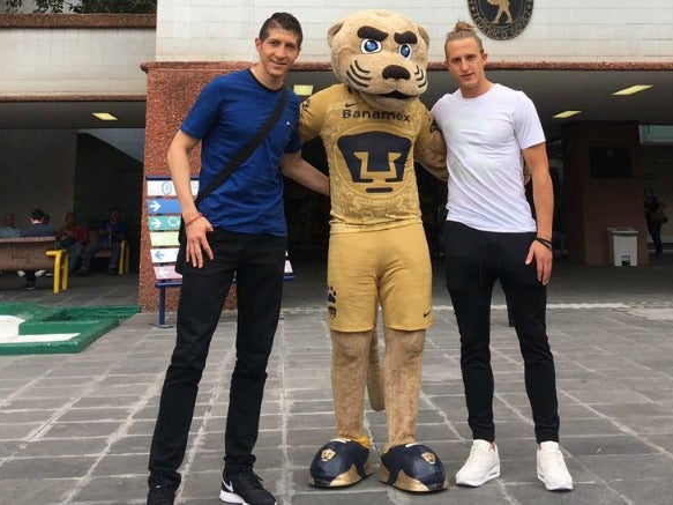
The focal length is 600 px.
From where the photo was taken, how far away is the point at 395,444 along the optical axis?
2.52m

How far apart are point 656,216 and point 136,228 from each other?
49.8ft

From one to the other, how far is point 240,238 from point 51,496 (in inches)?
51.0

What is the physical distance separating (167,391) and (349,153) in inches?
48.4

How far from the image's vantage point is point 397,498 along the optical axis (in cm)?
236

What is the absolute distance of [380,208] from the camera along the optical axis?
102 inches

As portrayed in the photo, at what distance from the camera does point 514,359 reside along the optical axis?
4848 mm

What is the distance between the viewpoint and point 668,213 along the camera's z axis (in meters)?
24.8

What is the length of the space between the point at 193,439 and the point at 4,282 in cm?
1113

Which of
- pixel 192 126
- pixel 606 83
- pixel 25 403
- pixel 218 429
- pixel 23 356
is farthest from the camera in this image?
pixel 606 83

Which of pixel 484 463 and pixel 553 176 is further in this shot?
pixel 553 176

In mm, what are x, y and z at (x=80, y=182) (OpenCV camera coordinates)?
(-6780, -1869, 16178)

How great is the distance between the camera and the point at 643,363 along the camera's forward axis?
15.0 feet

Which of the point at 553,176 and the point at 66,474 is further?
the point at 553,176

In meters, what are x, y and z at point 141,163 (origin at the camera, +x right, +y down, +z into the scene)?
(-5.30, -2.42, 16.53)

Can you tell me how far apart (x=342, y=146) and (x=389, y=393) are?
3.62 feet

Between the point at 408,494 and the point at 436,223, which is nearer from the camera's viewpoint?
the point at 408,494

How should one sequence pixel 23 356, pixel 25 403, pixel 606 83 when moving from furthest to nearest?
pixel 606 83, pixel 23 356, pixel 25 403

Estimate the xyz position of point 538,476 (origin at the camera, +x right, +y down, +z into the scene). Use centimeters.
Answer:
(86, 95, 249)

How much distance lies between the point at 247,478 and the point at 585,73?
8.09 meters

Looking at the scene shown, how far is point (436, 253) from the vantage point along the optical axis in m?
18.1

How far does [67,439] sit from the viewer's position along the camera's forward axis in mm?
3160

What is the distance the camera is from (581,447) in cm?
285
